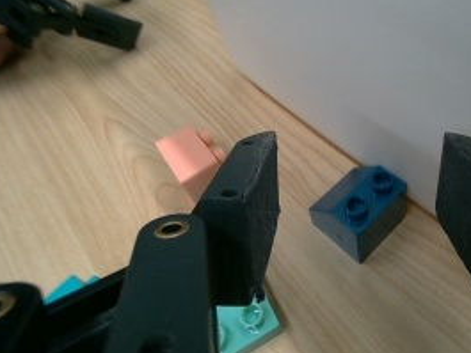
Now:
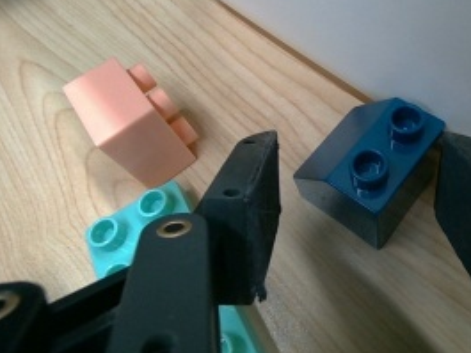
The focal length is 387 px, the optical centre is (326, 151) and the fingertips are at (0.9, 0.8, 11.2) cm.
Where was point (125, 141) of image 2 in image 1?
[196, 180]
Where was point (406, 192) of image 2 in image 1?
[381, 224]
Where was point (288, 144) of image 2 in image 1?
[300, 189]
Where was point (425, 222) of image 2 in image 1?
[398, 250]
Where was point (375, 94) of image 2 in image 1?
[364, 161]
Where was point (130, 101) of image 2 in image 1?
[200, 154]
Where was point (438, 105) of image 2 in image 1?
[404, 172]
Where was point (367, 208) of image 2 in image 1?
[353, 232]
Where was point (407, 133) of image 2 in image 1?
[383, 189]
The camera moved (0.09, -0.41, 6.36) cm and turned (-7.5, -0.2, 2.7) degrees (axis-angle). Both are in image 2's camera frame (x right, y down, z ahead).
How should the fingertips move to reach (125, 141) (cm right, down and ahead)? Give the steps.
Match in image 1: (196, 180)
Lens distortion: small
Without the rotation = (196, 180) rotated by (7.5, 0.2, -2.7) degrees = (198, 135)
Disparity in x = 198 - 125 = 73 px
Pixels from centre = 198 - 326 = -128 px
Depth = (focal length · move right - pixels from centre · move ahead) / disparity = (387 · 0.09 - (-128) · 6.36) / 73 = (34.83 - (-814.08)) / 73 = 848.91 / 73 = 11.6 cm
Right of the camera = (x - centre x) · depth / focal length = (125 - 326) · 11.6 / 387 = -6.0 cm
Down from the camera = (y - centre y) · depth / focal length = (141 - 151) · 11.6 / 387 = -0.3 cm
Offset = (right, down, depth) - fingertips = (-6.0, -0.3, 11.6) - (0.9, 0.8, 11.2) = (-6.9, -1.1, 0.4) cm
Between the fingers? no
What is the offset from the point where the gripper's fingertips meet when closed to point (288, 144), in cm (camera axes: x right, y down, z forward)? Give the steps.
Match in image 1: (300, 189)
Lens distortion: small
Without the rotation = (300, 189) rotated by (7.5, 0.2, -2.7) degrees = (302, 139)
Disparity in x = 302 - 288 = 14 px
Pixels from centre = 302 - 326 = -24 px
Depth = (focal length · move right - pixels from centre · move ahead) / disparity = (387 · 0.09 - (-24) · 6.36) / 14 = (34.83 - (-152.64)) / 14 = 187.47 / 14 = 13.4 cm
Right of the camera = (x - centre x) · depth / focal length = (288 - 326) · 13.4 / 387 = -1.3 cm
Down from the camera = (y - centre y) · depth / focal length = (144 - 151) · 13.4 / 387 = -0.2 cm
Offset = (right, down, depth) - fingertips = (-1.3, -0.2, 13.4) - (0.9, 0.8, 11.2) = (-2.2, -1.0, 2.2) cm
Between the fingers? no
